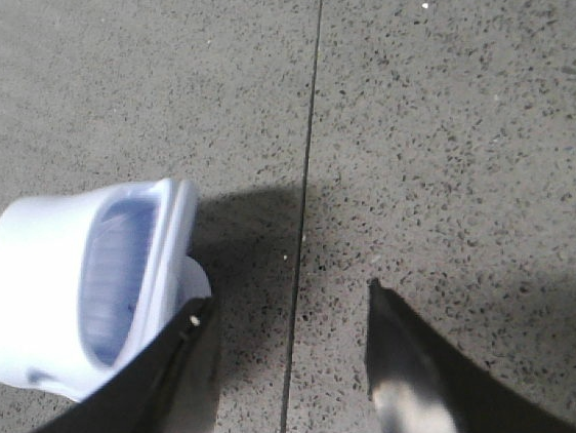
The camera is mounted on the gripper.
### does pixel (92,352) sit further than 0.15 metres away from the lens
yes

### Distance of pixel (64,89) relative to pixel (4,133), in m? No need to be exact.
0.10 metres

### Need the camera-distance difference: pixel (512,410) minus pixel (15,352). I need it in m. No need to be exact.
-0.15 metres

